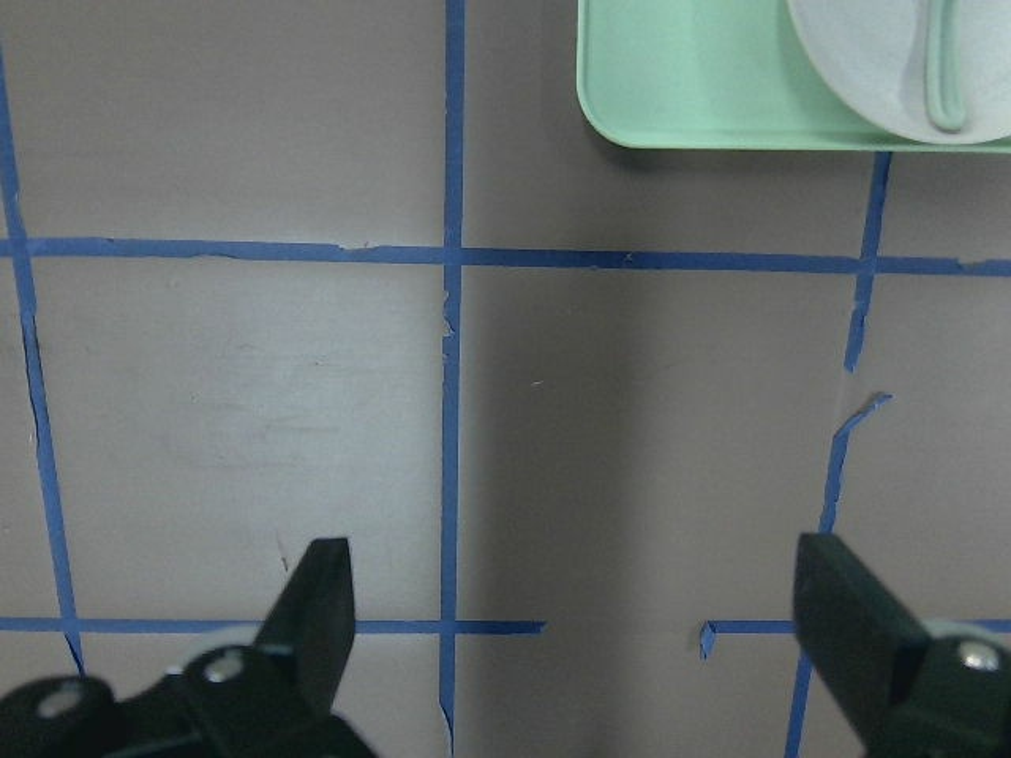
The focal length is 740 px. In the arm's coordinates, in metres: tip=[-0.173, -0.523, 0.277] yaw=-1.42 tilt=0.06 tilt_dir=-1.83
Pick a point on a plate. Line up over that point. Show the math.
Plate: at (864, 46)
Spot straight below the gripper: (521, 334)
Gap right in the picture ≈ 0.185 m
Gap up in the picture ≈ 0.152 m
Picture right, in the arm's axes = (cos(yaw), sin(yaw)) = (cos(-1.42), sin(-1.42)) = (0.150, -0.989)
Picture up, in the arm's axes = (-sin(yaw), cos(yaw)) = (0.989, 0.150)
Move = gap right × picture right + gap up × picture up = 0.185 × (0.150, -0.989) + 0.152 × (0.989, 0.150) = (0.178, -0.160) m
Goal = tip + move = (-0.173, -0.523) + (0.178, -0.160) = (0.005, -0.683) m
Distance to move = √(0.178² + (-0.160)²) = 0.239 m
Lined up before moving (within 0.02 m)? 0.239 ≥ 0.02, so no
